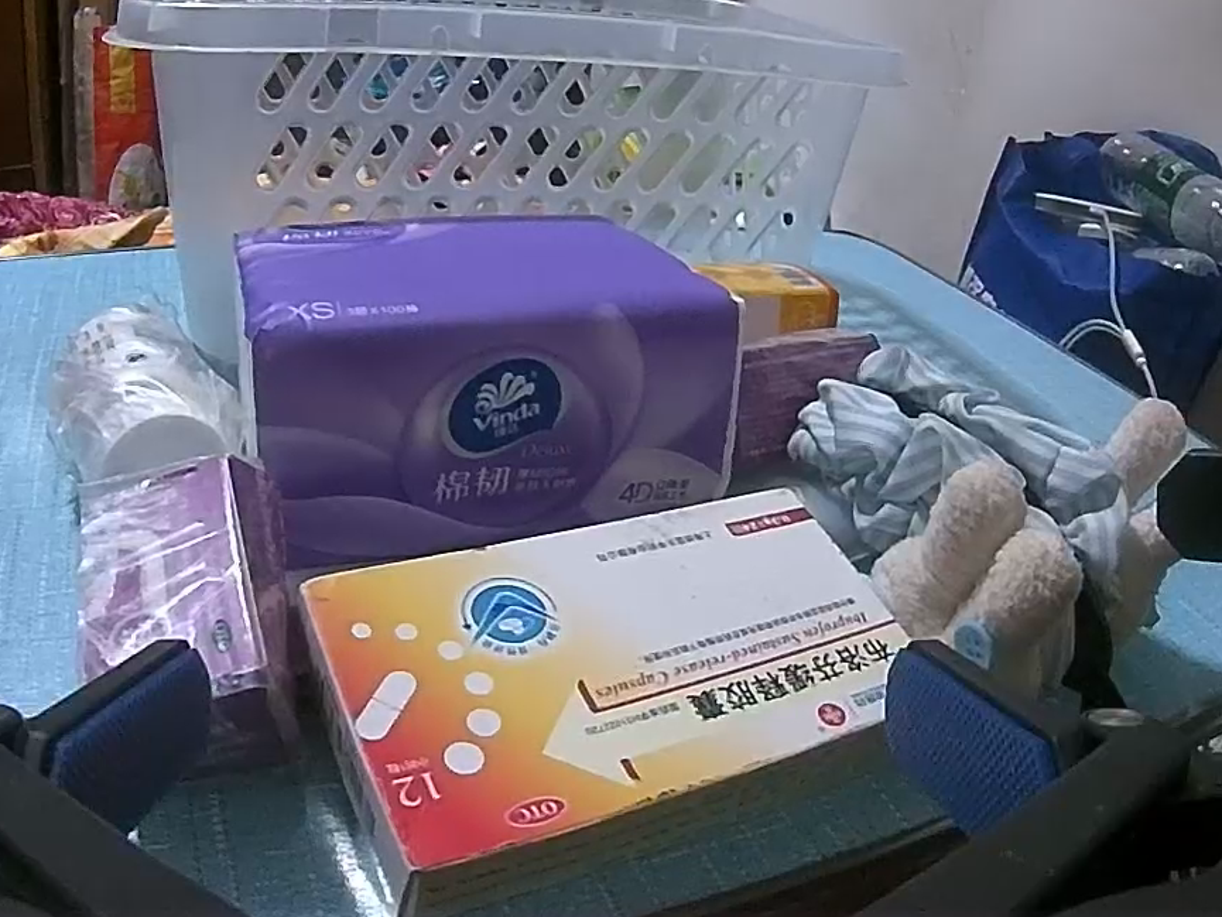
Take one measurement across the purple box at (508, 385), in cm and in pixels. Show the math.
True span ≈ 11.7 cm
Edges: (244, 402), (736, 372)
Apparent span = √((736 - 244)² + (402 - 372)²) = 493 px
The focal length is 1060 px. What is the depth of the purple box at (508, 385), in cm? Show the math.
Distance = focal length × true span / apparent span = 1060 × 11.7 / 493 = 25.2 cm
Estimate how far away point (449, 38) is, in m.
0.303
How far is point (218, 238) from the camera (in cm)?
33.3
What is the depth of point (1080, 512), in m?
0.236
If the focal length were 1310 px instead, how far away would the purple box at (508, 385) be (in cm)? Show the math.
Distance = focal length × true span / apparent span = 1310 × 11.7 / 493 = 31.1 cm
